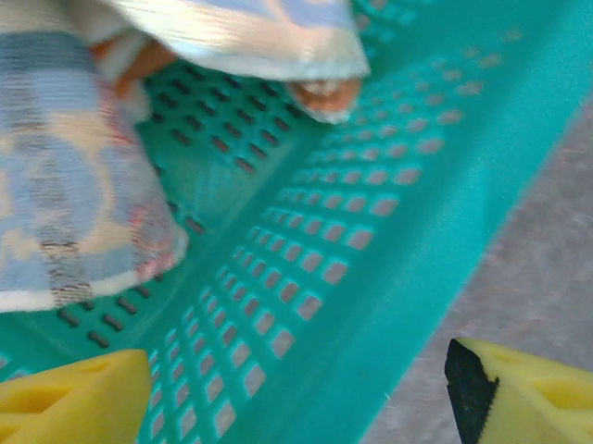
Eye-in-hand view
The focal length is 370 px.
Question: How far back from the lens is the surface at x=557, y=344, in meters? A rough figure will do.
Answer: 0.20 meters

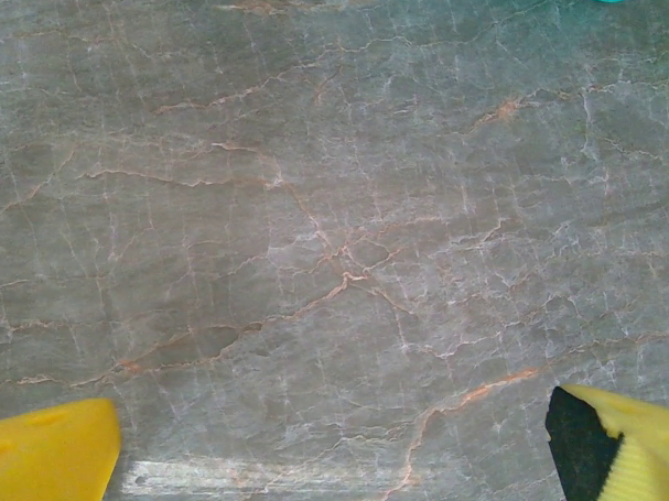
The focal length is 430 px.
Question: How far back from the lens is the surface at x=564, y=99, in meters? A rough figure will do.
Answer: 0.29 meters

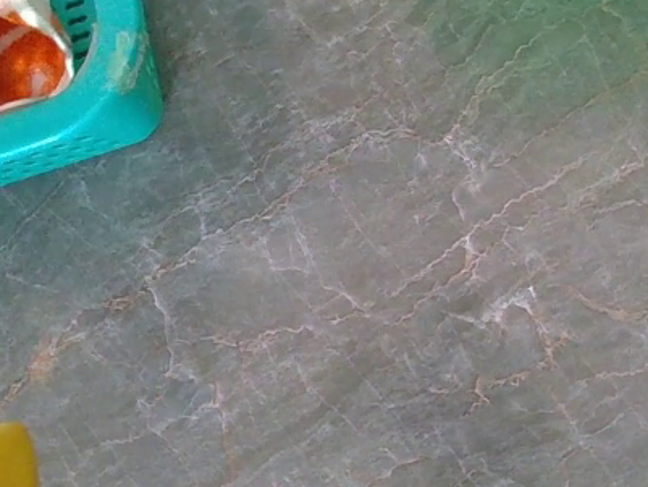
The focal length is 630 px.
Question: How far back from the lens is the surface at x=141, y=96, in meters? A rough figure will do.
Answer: 0.25 meters

